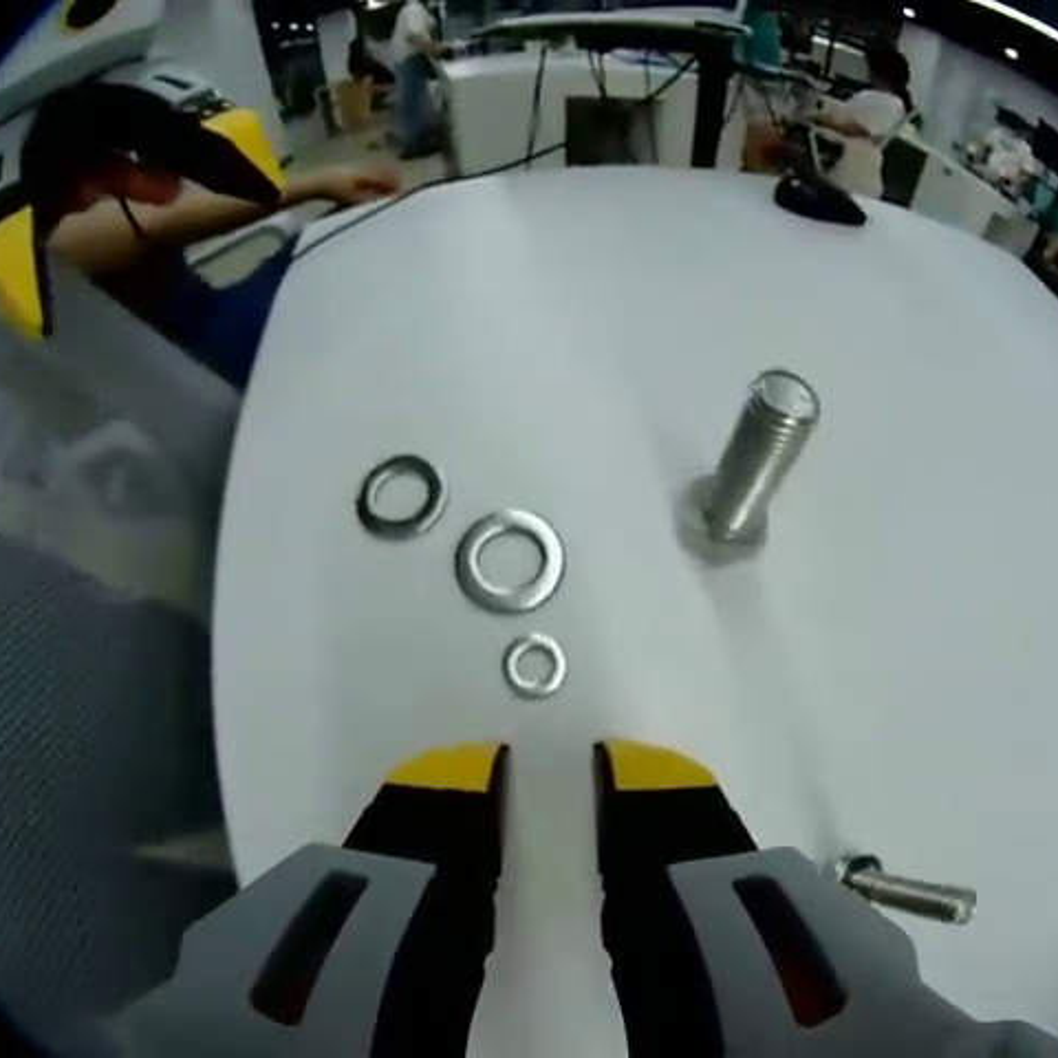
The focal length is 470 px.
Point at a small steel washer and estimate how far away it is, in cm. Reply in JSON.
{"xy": [532, 664], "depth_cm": 13.8}
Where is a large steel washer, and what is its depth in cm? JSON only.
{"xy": [512, 560], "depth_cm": 15.5}
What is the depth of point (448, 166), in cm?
239.6
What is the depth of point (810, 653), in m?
0.132
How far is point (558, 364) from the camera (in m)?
0.198
